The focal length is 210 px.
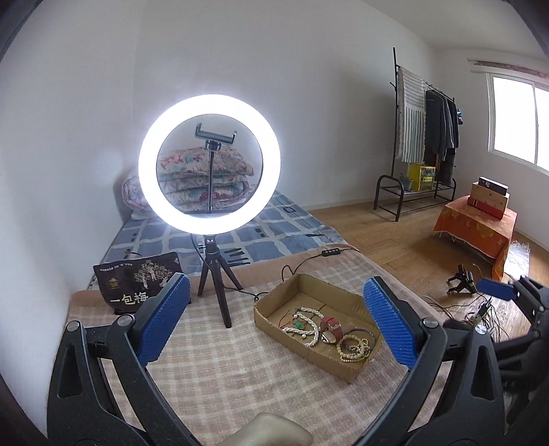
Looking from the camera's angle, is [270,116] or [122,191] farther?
[270,116]

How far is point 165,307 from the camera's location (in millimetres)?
82

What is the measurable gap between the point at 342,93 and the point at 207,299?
1.931m

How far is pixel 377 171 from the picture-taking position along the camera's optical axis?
211.3cm

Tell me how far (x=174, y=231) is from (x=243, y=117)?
731mm

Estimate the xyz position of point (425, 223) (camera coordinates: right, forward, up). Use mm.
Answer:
(1453, 1680, -67)

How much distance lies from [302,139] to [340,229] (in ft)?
2.654

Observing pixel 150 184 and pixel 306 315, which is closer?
pixel 150 184

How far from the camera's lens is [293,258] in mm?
676

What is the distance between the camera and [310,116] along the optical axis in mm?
1633

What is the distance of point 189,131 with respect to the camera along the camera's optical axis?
1.336 metres

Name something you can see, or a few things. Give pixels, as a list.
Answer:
- lit ring light (209, 165)

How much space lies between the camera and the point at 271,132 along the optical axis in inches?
13.80

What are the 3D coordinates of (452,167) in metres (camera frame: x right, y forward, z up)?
(2.059, 1.770, 0.567)

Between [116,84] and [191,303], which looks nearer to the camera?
[191,303]

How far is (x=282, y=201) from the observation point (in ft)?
4.179

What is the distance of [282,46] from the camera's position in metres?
1.305

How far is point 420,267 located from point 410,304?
0.872 meters
